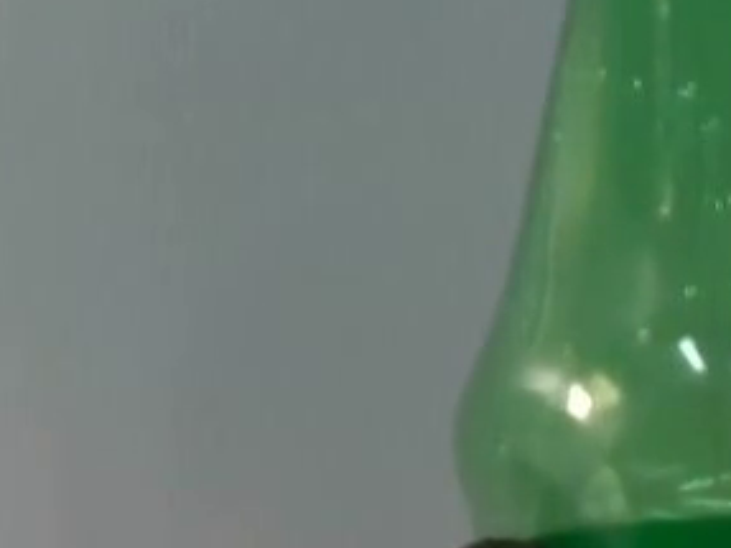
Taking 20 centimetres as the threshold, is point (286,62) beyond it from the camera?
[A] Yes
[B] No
A
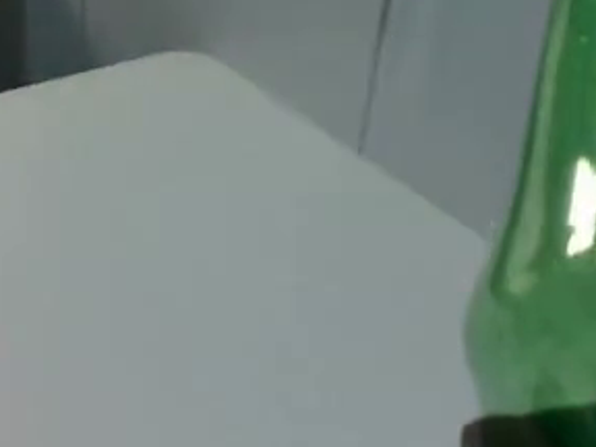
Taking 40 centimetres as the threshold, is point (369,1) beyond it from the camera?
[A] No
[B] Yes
B
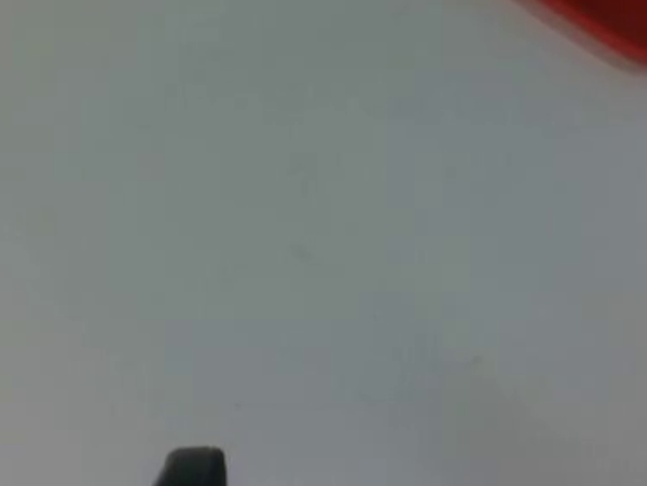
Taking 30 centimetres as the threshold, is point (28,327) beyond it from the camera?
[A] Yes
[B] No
A
